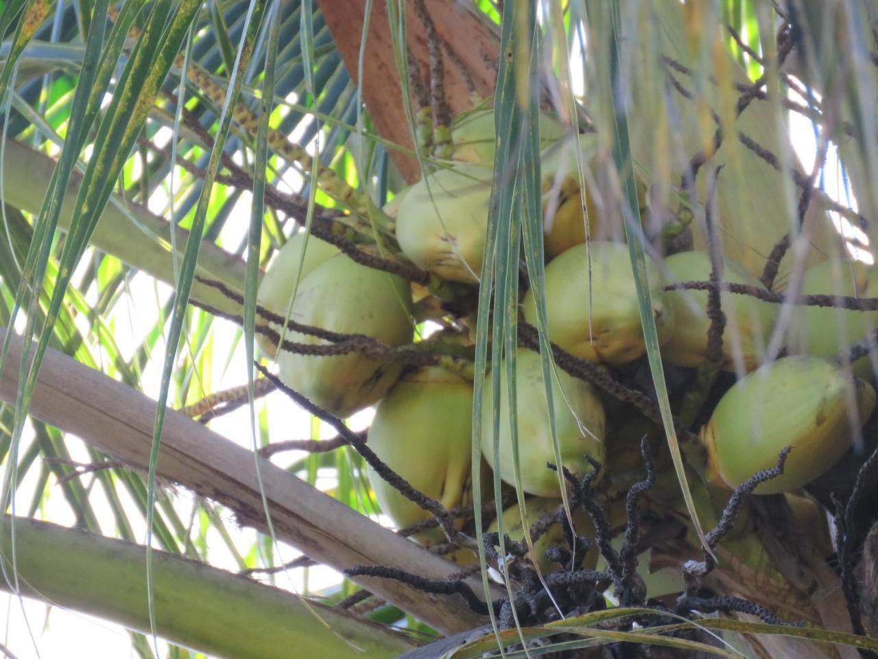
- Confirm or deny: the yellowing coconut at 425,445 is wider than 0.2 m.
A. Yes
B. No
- B. No
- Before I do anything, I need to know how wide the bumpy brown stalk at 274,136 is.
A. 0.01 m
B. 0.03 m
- B. 0.03 m
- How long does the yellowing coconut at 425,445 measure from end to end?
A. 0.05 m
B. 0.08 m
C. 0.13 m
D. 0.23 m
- D. 0.23 m
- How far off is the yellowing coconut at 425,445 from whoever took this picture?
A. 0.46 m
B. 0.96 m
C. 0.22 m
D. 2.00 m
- D. 2.00 m
